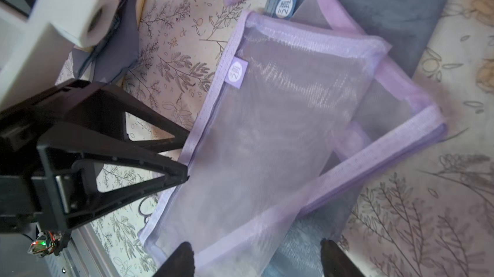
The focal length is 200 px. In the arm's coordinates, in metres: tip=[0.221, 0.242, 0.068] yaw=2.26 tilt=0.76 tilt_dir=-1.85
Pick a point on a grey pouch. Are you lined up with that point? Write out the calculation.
Grey pouch: at (295, 271)
Spot straight below the gripper: (294, 226)
Offset right in the picture: about -0.001 m
Offset up in the picture: about -0.030 m
Picture right, in the arm's axes = (cos(yaw), sin(yaw)) = (cos(2.26), sin(2.26)) = (-0.636, 0.772)
Picture up, in the arm's axes = (-sin(yaw), cos(yaw)) = (-0.772, -0.636)
Move = offset right * picture right + offset up * picture up = -0.001 * (-0.636, 0.772) + (-0.030) * (-0.772, -0.636) = (0.024, 0.018) m
Target = tip + move = (0.221, 0.242) + (0.024, 0.018) = (0.245, 0.260) m
Distance to move = sqrt(0.024^2 + 0.018^2) = 0.030 m
Lined up (within 0.02 m)? 0.030 >= 0.02, so no
